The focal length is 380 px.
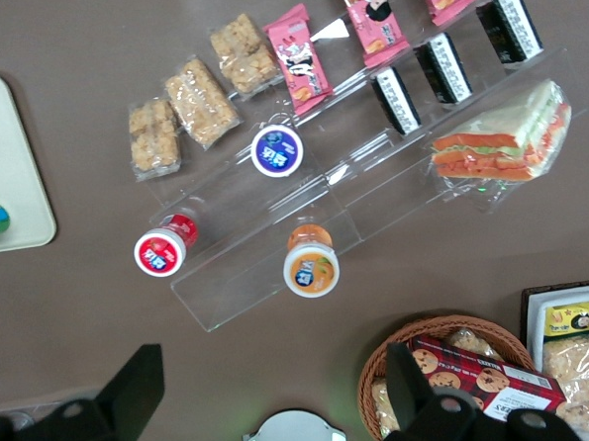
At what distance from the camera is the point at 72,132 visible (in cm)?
57.1

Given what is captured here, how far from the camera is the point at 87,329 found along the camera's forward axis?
666 millimetres

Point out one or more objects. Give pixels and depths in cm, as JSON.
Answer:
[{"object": "tray", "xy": [21, 167], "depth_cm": 58.5}]

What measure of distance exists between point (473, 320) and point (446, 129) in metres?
0.34

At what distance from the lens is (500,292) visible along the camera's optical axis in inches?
24.89

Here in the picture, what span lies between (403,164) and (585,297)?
0.38 metres

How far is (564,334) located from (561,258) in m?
0.12

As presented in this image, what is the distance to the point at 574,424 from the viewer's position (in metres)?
0.64

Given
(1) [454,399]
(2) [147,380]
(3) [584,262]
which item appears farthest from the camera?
(3) [584,262]

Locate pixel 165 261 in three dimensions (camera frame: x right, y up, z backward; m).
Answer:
(-0.148, -0.047, -0.443)

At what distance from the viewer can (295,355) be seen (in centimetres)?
67.3

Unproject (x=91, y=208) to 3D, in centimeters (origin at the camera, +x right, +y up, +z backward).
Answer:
(-31.9, 2.0, -60.4)

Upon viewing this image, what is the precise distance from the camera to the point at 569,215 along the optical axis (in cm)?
59.2

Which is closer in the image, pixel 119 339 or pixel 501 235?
pixel 501 235

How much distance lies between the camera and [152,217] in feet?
1.99

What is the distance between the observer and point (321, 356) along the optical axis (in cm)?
67.3

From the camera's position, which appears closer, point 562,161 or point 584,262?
point 562,161

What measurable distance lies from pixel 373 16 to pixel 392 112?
0.14 meters
